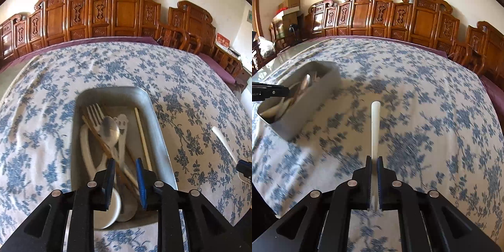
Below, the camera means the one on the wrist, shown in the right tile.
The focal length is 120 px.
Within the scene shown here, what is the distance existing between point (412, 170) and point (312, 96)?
21.7 cm

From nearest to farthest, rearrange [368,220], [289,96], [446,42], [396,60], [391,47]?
[368,220]
[289,96]
[396,60]
[391,47]
[446,42]

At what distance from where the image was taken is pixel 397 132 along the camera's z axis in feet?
0.666

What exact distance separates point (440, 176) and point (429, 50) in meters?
1.069

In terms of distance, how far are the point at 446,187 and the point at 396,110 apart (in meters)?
0.169

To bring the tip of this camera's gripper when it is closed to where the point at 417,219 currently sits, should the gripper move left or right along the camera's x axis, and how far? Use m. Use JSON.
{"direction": "right", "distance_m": 0.023}

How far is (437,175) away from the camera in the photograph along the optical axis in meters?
0.161

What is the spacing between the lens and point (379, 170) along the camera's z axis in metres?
0.095

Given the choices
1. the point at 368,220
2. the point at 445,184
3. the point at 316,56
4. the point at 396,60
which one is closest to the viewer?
the point at 368,220

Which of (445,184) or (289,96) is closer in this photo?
(445,184)

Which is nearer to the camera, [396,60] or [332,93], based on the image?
[332,93]

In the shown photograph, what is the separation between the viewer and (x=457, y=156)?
7.10 inches

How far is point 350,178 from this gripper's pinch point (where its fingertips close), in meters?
0.055

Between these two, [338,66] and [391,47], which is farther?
[391,47]

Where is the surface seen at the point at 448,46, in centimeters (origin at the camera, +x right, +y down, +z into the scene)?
(70.6, -79.5, 83.8)

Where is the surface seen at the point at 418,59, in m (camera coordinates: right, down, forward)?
(0.164, -0.273, 0.413)

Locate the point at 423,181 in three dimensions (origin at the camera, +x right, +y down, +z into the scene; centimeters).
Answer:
(6.8, 8.2, 15.6)

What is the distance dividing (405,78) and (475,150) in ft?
0.836

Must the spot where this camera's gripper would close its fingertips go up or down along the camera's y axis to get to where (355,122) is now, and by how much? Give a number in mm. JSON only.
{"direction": "up", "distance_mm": 48}

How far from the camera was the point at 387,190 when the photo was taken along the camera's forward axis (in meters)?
0.073

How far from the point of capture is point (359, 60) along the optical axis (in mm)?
361

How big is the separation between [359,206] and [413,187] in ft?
0.376

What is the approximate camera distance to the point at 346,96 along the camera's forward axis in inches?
9.84

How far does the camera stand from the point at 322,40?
24.09 inches

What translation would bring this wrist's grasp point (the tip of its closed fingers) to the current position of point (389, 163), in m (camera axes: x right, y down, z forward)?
(0.021, 0.014, 0.044)

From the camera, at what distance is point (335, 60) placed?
1.196 ft

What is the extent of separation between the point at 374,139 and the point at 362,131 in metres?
0.068
